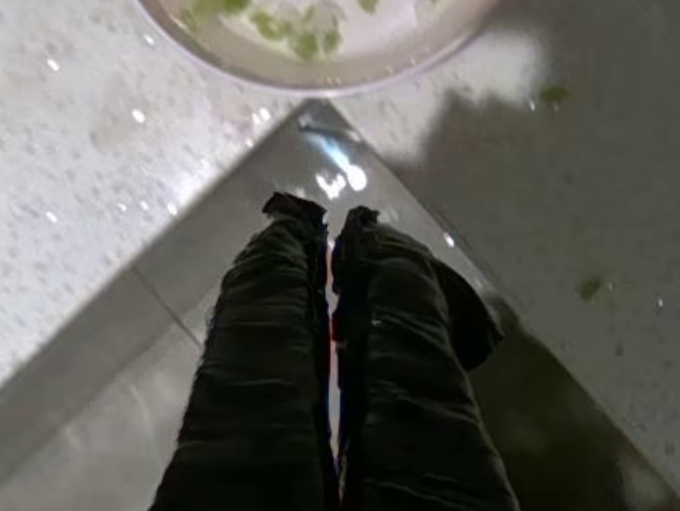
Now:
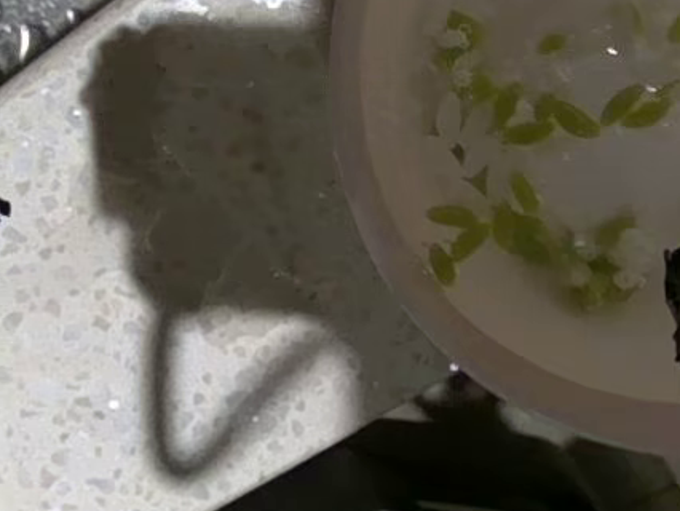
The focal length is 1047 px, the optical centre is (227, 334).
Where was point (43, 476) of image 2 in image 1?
[7, 280]
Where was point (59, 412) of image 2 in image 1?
[13, 229]
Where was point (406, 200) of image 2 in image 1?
out of view
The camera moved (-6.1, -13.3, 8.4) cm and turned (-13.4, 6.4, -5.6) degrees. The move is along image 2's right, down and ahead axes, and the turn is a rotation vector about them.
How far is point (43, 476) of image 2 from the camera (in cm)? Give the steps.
Match in image 1: (7, 280)
Lens distortion: small
Corrected for the turn = (7, 280) rotated by (13.4, -6.4, 5.6) degrees = (-112, -8)
Disparity in y = -8 - 476 = -484 px
Pixels from centre = -8 - 334 = -342 px
Depth = (focal length * move down - pixels from centre * move ahead) / disparity = (1047 * (-13.3) - (-342) * 8.4) / (-484) = (-13925.1 - (-2872.8)) / (-484) = -11052.3 / (-484) = 22.8 cm
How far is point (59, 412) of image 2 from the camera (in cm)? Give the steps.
Match in image 1: (13, 229)
Lens distortion: small
Corrected for the turn = (13, 229) rotated by (13.4, -6.4, 5.6) degrees = (-103, -65)
Disparity in y = -65 - 412 = -477 px
Pixels from centre = -65 - 334 = -399 px
Depth = (focal length * move down - pixels from centre * move ahead) / disparity = (1047 * (-13.3) - (-399) * 8.4) / (-477) = (-13925.1 - (-3351.6)) / (-477) = -10573.5 / (-477) = 22.2 cm
